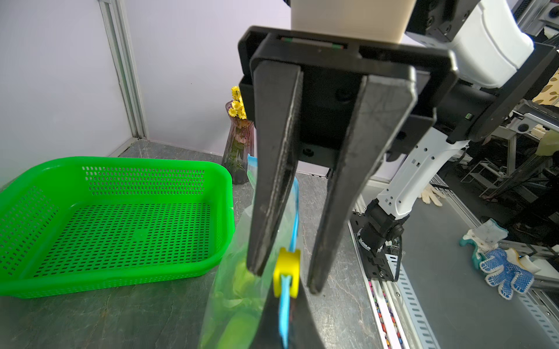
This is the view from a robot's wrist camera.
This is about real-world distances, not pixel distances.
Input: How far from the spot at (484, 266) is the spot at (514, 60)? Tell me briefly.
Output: It comes to 59.0 cm.
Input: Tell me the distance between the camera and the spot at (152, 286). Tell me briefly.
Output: That's 36.1 cm.
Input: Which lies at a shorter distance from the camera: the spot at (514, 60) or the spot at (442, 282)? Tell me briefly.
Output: The spot at (514, 60) is in front.
